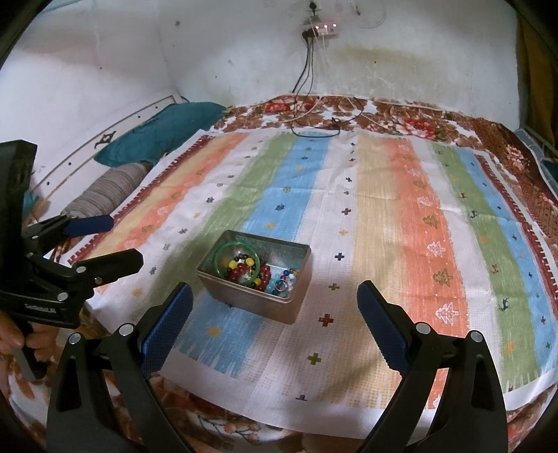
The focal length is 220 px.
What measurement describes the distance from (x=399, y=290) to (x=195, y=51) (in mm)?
1480

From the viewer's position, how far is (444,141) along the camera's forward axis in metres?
0.614

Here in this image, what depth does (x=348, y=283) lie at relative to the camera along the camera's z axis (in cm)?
30.5

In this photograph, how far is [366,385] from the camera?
0.186m

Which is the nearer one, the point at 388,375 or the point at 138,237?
the point at 388,375

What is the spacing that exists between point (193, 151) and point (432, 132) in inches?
39.85

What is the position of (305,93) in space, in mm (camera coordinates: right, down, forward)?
(138, -692, 950)

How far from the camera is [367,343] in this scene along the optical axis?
23.0 cm

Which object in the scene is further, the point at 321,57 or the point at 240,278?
the point at 321,57

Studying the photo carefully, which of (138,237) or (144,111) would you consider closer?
(138,237)

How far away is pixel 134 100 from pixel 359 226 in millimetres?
1319

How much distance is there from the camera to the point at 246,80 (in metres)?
0.981

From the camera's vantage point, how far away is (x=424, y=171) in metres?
0.498

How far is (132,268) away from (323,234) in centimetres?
32.4

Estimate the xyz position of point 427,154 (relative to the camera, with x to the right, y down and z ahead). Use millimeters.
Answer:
(498, -245, 561)

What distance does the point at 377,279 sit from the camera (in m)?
0.301

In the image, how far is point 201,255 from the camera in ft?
1.267

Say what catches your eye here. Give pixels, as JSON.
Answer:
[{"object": "green bangle", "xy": [237, 259]}]
